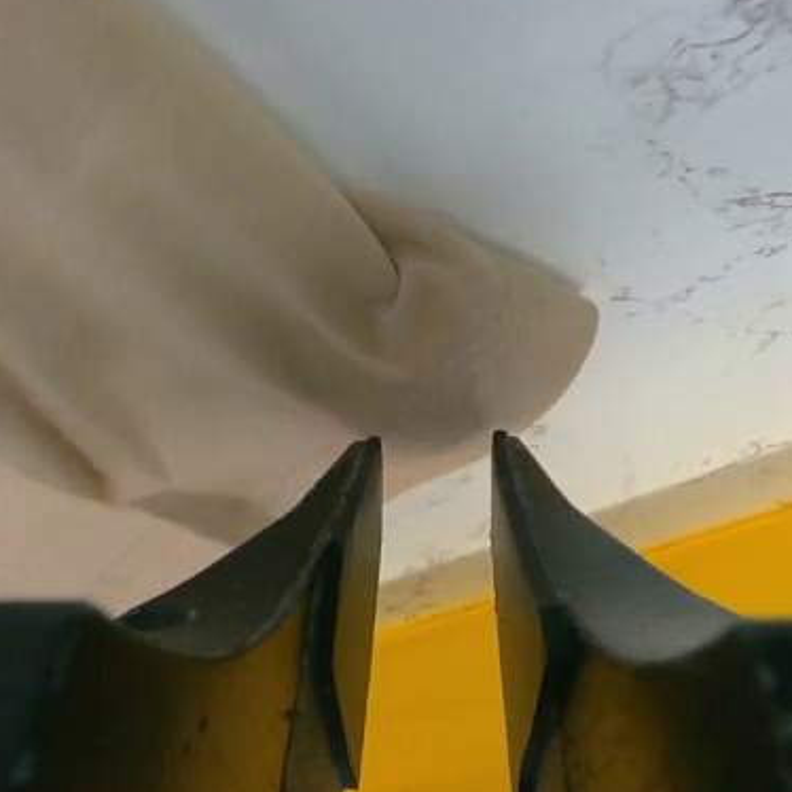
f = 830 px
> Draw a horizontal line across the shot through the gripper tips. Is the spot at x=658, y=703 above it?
No.
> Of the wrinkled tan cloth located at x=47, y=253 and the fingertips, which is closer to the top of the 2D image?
The wrinkled tan cloth located at x=47, y=253 is closer to the top edge than the fingertips.
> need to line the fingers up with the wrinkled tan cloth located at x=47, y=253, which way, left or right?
The wrinkled tan cloth located at x=47, y=253? left.
